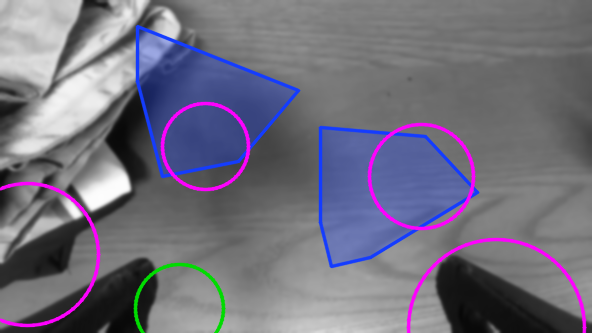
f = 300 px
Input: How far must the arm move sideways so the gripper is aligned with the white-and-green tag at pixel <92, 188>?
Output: 6.4 in left.
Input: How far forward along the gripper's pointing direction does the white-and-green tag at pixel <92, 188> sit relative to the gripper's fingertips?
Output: 5.2 in.
